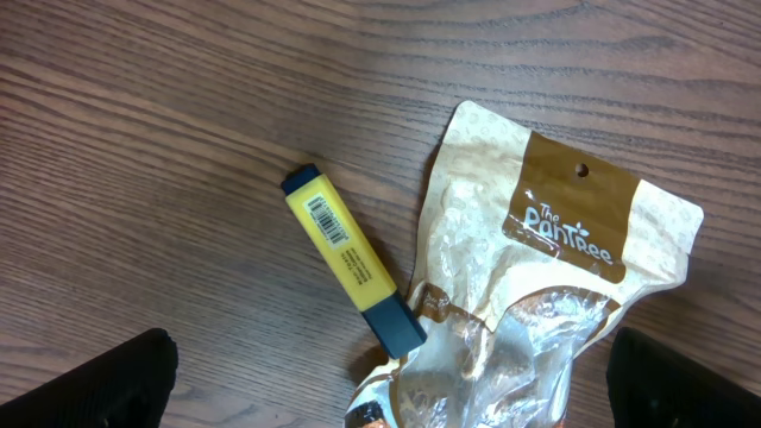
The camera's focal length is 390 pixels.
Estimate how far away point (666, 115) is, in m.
0.214
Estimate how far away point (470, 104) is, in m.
0.209
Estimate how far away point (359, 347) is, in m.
0.238
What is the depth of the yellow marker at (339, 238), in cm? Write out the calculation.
Actual size ~ 11.5 cm
Edges: (295, 172), (412, 349)
Size in the image = sqrt((412 - 295)**2 + (349 - 172)**2) = 212 px
Distance from the camera = focal length * actual size / size in the image = 390 * 11.5 / 212 = 21.2 cm
